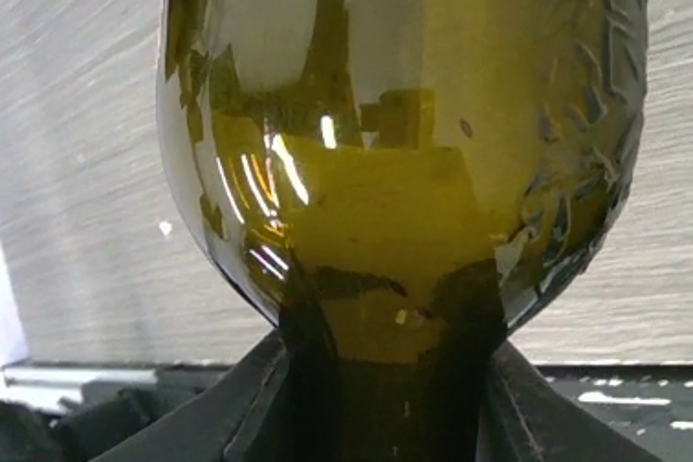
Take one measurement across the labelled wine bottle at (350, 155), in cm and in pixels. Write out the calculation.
Physical span ≈ 6.7 cm
Edge pixels: (164, 155), (633, 155)
Apparent span = 633 − 164 = 469 px
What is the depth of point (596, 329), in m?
0.338
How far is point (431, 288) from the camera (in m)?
0.106
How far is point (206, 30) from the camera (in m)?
0.103
